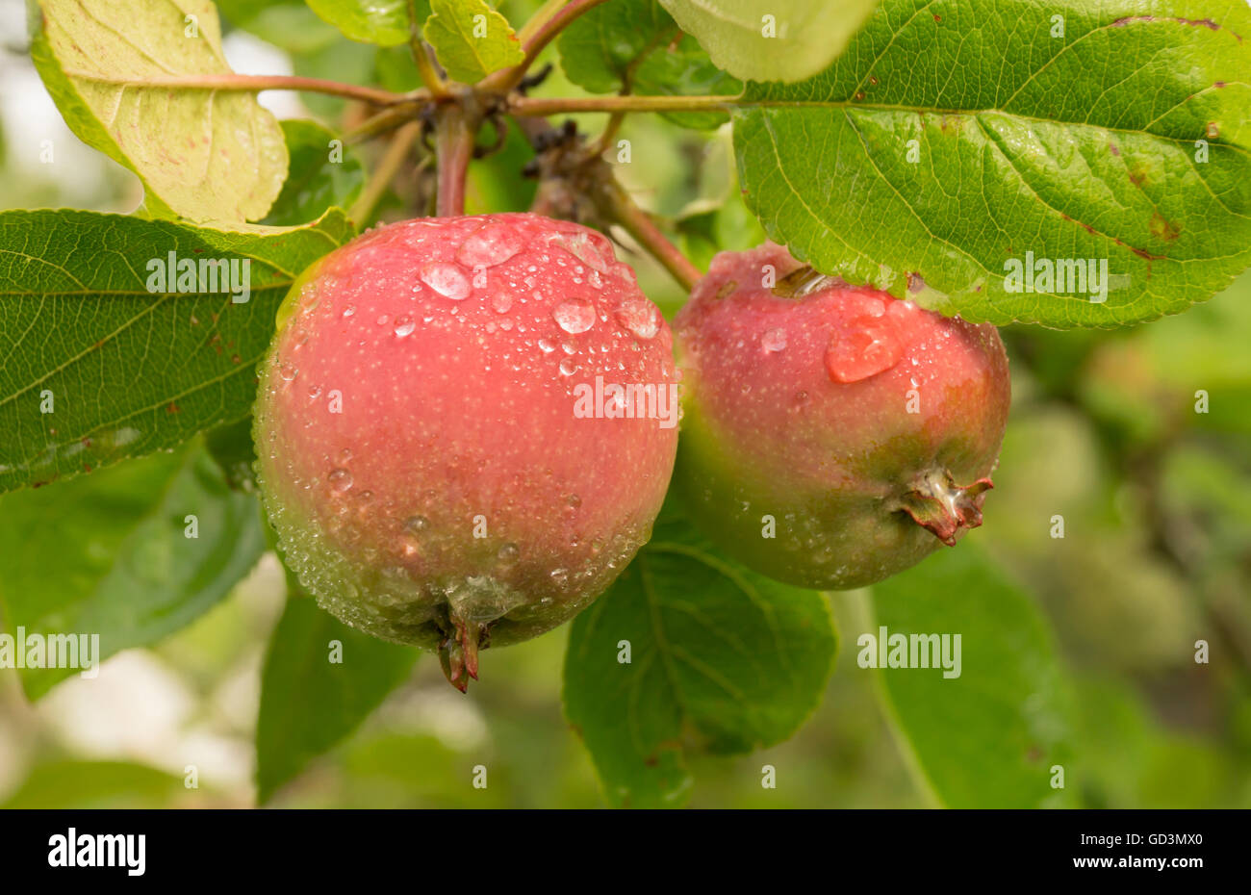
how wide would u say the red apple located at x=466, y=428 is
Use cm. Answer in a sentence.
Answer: Measured across, the red apple located at x=466, y=428 comes to 5.5 centimeters.
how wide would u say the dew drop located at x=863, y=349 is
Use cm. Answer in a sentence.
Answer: Measured across, the dew drop located at x=863, y=349 comes to 0.8 centimeters.
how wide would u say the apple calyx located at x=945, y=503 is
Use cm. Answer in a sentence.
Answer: Measured across, the apple calyx located at x=945, y=503 comes to 1.1 centimeters.
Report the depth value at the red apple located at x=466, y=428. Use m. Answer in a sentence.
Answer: The red apple located at x=466, y=428 lies at roughly 0.203 meters from the camera.
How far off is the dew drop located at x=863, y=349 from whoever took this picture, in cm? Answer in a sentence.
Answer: The dew drop located at x=863, y=349 is at a depth of 22.4 centimeters.
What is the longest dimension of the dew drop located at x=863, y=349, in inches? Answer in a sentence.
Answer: In real life, the dew drop located at x=863, y=349 is about 0.4 inches long.
